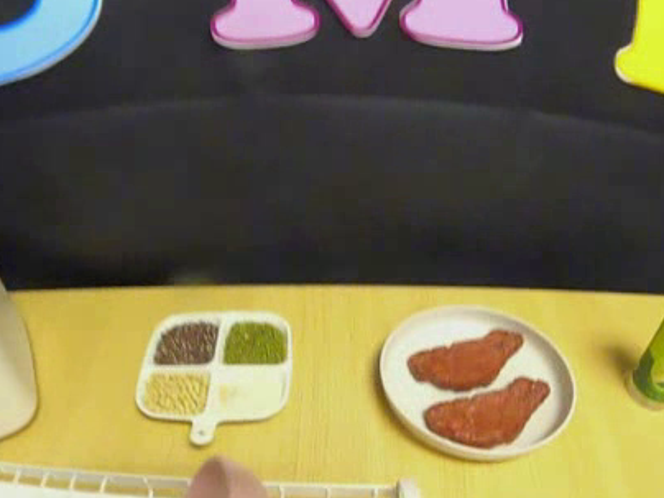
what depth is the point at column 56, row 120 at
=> Maybe 0.568 m.
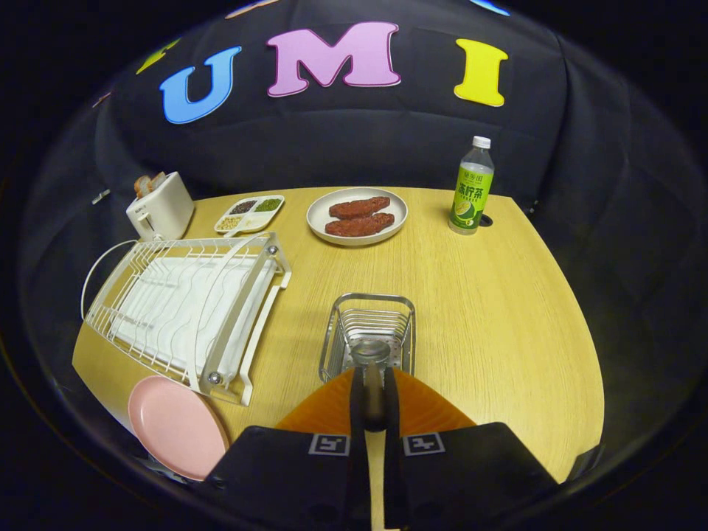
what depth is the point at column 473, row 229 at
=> Maybe 0.417 m.
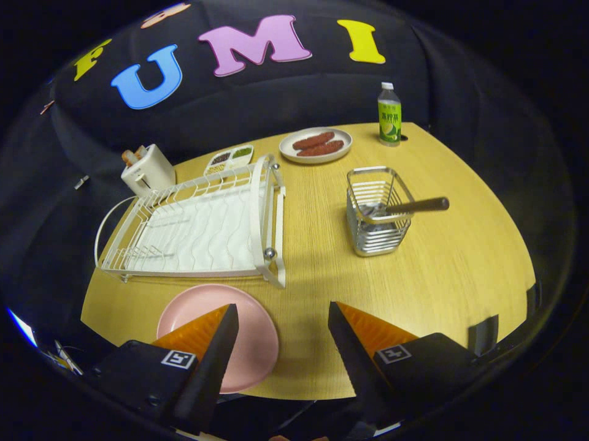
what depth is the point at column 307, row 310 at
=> Maybe 0.238 m.
